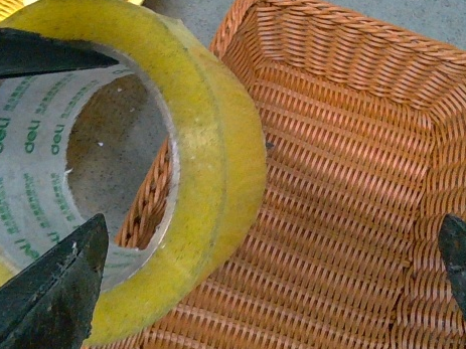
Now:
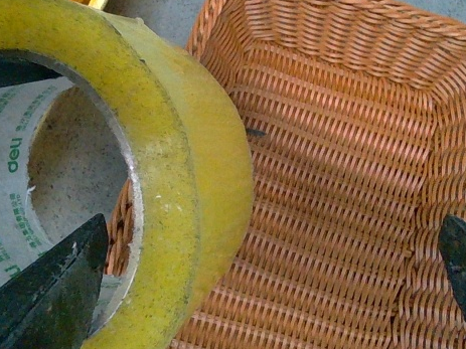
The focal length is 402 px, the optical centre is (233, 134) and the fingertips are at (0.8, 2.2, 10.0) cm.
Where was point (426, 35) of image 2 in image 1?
[425, 59]
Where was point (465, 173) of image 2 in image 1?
[461, 188]
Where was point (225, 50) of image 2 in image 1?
[239, 67]
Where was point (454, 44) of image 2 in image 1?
[451, 68]
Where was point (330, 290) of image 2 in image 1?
[331, 295]
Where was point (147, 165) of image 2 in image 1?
[184, 132]
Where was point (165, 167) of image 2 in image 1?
[199, 134]
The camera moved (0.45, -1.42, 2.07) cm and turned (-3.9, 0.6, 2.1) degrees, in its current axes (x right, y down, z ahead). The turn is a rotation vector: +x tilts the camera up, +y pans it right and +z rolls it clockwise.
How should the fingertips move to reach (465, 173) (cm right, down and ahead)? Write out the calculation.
In image 1: (461, 188)
Lens distortion: small
Without the rotation = (461, 188) rotated by (3.9, -0.6, -2.1) degrees = (455, 152)
Shift in y = 152 − 173 = -21 px
Pixels from centre = 152 − 134 = 18 px
Depth = (focal length × move down − pixels from centre × move ahead) / shift = (402 × (-1.42) − 18 × 2.07) / (-21) = (-570.84 − 37.26) / (-21) = -608.1 / (-21) = 29.0 cm
Right of the camera ≈ 16.9 cm
Down from the camera ≈ 2.8 cm
Offset = (right, down, depth) − fingertips = (16.9, 2.8, 29.0) − (0.8, 2.2, 10.0) = (16.1, 0.6, 19.0) cm
Between the fingers? no
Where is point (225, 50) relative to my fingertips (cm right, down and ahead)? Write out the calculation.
In image 1: (239, 67)
Lens distortion: small
Without the rotation = (239, 67) rotated by (3.9, -0.6, -2.1) degrees = (232, 38)
Shift in y = 38 − 50 = -12 px
Pixels from centre = 38 − 134 = -96 px
Depth = (focal length × move down − pixels from centre × move ahead) / shift = (402 × (-1.42) − (-96) × 2.07) / (-12) = (-570.84 − (-198.72)) / (-12) = -372.12 / (-12) = 31.0 cm
Right of the camera = (x − centre x) × depth / focal length = (225 − 233) × 31.0 / 402 = -0.6 cm
Down from the camera = (y − centre y) × depth / focal length = (50 − 134) × 31.0 / 402 = -6.5 cm
Offset = (right, down, depth) − fingertips = (-0.6, -6.5, 31.0) − (0.8, 2.2, 10.0) = (-1.4, -8.7, 21.0) cm
Between the fingers? no
